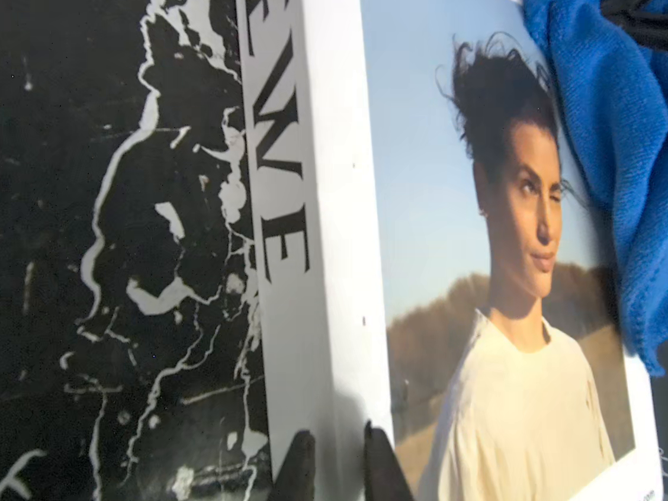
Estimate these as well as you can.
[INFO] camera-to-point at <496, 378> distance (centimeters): 13.0
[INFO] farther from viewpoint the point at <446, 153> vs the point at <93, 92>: point at <446, 153>
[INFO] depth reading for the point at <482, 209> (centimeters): 13.3
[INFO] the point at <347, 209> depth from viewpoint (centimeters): 10.3
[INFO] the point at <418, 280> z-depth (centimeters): 11.6
